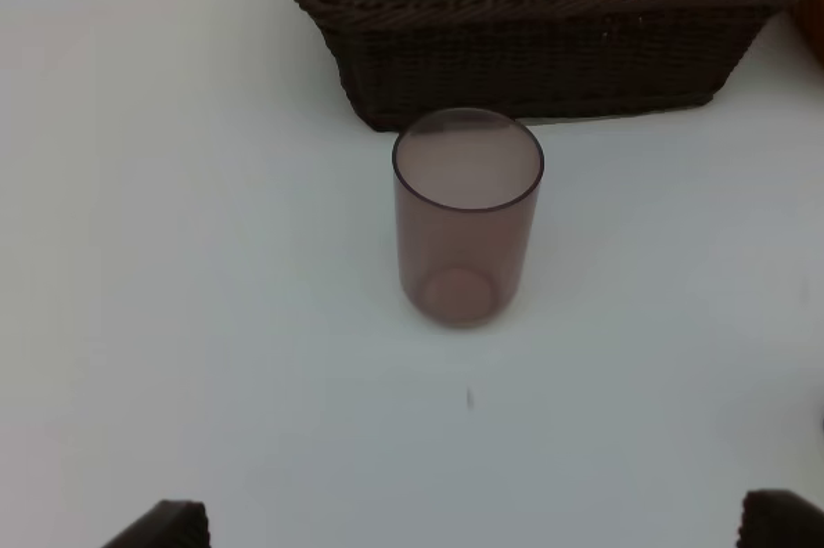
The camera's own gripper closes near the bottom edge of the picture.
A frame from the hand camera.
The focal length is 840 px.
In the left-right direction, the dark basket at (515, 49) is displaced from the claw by 0.04 m right.
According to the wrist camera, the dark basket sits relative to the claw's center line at 0.03 m up.
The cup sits 0.29 m from the gripper's fingertips.
